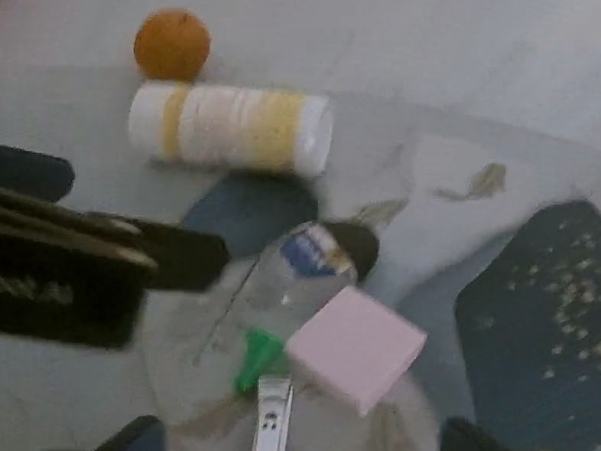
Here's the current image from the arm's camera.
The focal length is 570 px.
When the white-and-yellow cylinder at 231,128 and the nail clipper at 269,438 are compared by camera distance, the farther is the white-and-yellow cylinder.
The width across the pink block at 357,350 works out to 43 mm.
The depth of the pink block at 357,350 is 222 mm.
Between the orange at 171,45 and the table at 510,32, the greater distance from the camera belongs to the table.
The green cap at 261,357 lies at roughly 224 mm from the camera.
